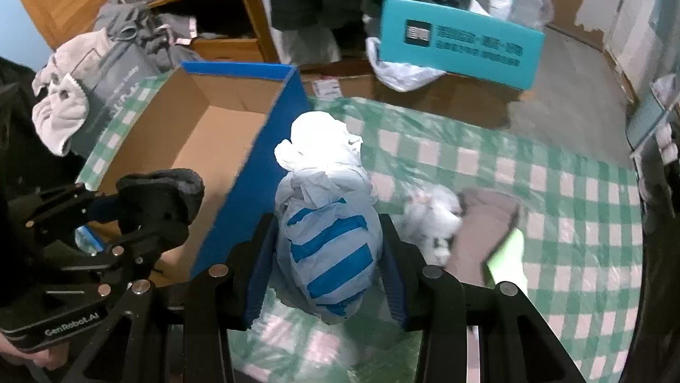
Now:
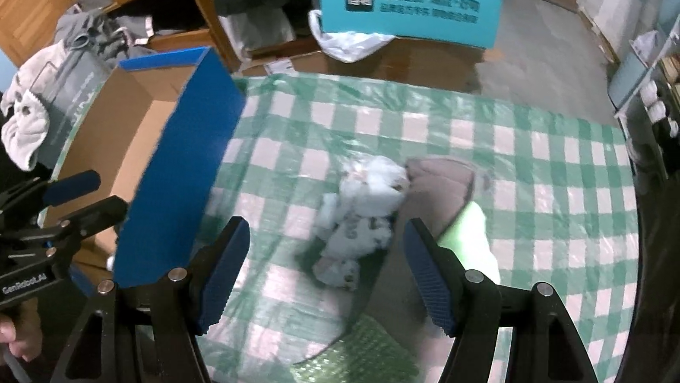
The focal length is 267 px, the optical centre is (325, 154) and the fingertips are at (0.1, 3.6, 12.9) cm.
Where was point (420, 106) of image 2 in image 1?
[473, 143]
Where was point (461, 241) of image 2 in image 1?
[503, 263]
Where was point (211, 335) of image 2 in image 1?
[271, 340]
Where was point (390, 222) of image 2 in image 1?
[448, 243]
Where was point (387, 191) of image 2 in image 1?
[448, 216]
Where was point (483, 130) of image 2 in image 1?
[522, 168]
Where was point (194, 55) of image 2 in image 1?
[276, 71]
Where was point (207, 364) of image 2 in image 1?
[258, 366]
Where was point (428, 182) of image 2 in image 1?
[481, 211]
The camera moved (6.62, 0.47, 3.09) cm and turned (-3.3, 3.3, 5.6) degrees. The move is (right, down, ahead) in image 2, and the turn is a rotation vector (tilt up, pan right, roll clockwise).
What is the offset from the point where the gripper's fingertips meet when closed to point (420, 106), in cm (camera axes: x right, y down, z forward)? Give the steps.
Same point in image 1: (473, 143)
Lens distortion: too large to triangulate
Depth by eye: about 30.8 cm
Right of the camera: about 11.7 cm
Down from the camera: about -5.8 cm
From the fingertips = (right, down, depth) - fingertips = (11.7, -5.8, 30.8) - (0.1, 3.6, 12.9) = (11.6, -9.4, 17.9) cm
Between the fingers? no
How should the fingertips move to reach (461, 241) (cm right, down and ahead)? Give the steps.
Same point in image 1: (503, 263)
Lens distortion: too large to triangulate
Depth by eye: about 18.3 cm
Right of the camera: about 10.7 cm
Down from the camera: about 6.9 cm
From the fingertips = (right, down, depth) - fingertips = (10.7, 6.9, 18.3) - (0.1, 3.6, 12.9) = (10.6, 3.3, 5.4) cm
Between the fingers? no
